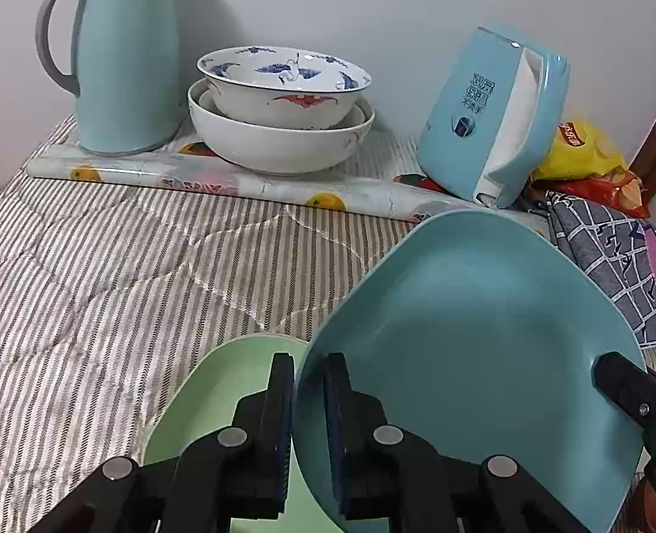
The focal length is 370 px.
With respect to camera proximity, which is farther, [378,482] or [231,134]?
[231,134]

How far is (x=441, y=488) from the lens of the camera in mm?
62

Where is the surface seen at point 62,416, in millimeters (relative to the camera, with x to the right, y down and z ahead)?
(-172, 99, 183)

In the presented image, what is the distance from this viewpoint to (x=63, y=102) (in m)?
0.42

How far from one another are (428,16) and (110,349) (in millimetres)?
496

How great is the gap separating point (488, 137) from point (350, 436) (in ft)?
1.20

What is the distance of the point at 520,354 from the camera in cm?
14.8

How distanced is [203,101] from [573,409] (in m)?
0.40

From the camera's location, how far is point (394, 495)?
6.6 centimetres

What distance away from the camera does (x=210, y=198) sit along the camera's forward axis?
13.32 inches

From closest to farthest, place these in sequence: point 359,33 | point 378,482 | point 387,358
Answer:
point 378,482
point 387,358
point 359,33

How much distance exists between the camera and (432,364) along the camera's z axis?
0.464 feet

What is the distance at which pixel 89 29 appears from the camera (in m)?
0.25

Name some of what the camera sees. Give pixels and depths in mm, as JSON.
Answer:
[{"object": "grey-and-white striped quilt", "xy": [83, 309], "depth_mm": 238}, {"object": "pale green plate", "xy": [222, 412], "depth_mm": 207}]

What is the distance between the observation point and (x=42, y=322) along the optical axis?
0.22 m

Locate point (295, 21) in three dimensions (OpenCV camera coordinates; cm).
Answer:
(-3.6, -30.2, 38.4)

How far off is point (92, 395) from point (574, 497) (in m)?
0.28

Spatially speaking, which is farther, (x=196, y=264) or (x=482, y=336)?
(x=196, y=264)
